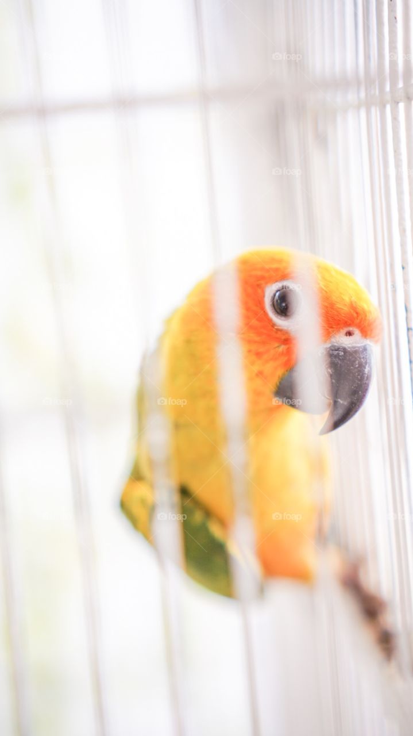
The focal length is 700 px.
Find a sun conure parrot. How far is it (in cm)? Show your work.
Pixel: (265, 414)
Edges: (204, 584), (300, 255)
Apparent span = √((300 − 204)² + (584 − 255)²) = 343 px
Physical span ≈ 8.5 cm
Distance = focal length × physical span ÷ apparent span = 700 × 8.5 ÷ 343 = 17.3 cm
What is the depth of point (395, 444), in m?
0.148
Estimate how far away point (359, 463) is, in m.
0.160
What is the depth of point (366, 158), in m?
0.143
